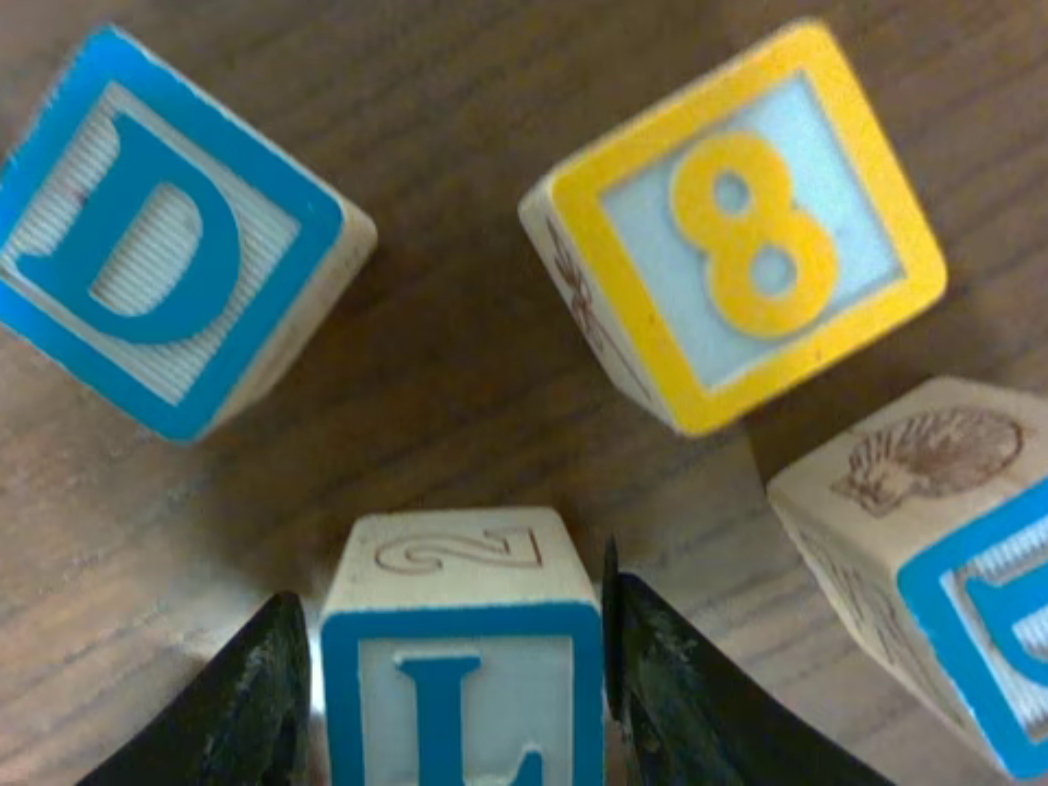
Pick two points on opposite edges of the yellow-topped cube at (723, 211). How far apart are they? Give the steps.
Physical size ≈ 3.0 cm
Edge pixels: (661, 103), (815, 373)
Size in the image = sqrt((815 - 661)^2 + (373 - 103)^2) = 311 px
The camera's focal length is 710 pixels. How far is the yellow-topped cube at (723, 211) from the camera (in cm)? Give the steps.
Distance = focal length * physical size / size in the image = 710 * 3.0 / 311 = 6.8 cm
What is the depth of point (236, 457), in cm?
10.4
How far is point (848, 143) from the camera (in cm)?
6.6
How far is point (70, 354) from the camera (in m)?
0.070
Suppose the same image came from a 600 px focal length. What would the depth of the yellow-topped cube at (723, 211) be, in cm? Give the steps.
Distance = focal length * physical size / size in the image = 600 * 3.0 / 311 = 5.8 cm
